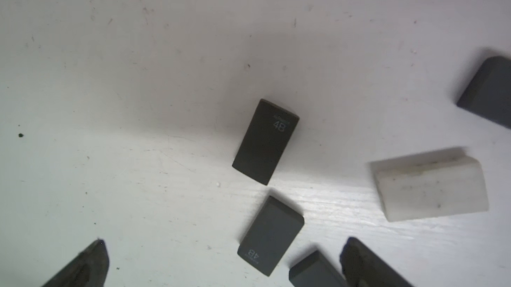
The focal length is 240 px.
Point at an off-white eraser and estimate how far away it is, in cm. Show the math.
Location: (434, 189)
Edge pixels: (427, 164), (436, 216)
Size in the image = sqrt((436 - 427)^2 + (216 - 164)^2) = 53 px
Physical size ≈ 2.6 cm
Depth = focal length * physical size / size in the image = 240 * 2.6 / 53 = 11.8 cm
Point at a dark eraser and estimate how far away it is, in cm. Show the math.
Location: (277, 225)
Edge pixels: (250, 264), (288, 206)
Size in the image = sqrt((288 - 250)^2 + (264 - 206)^2) = 69 px
Physical size ≈ 4.5 cm
Depth = focal length * physical size / size in the image = 240 * 4.5 / 69 = 15.7 cm
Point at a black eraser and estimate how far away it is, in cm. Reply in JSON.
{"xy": [315, 277], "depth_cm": 14.6}
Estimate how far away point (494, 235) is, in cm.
12.4
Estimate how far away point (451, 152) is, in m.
0.124
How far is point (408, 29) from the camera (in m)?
0.121
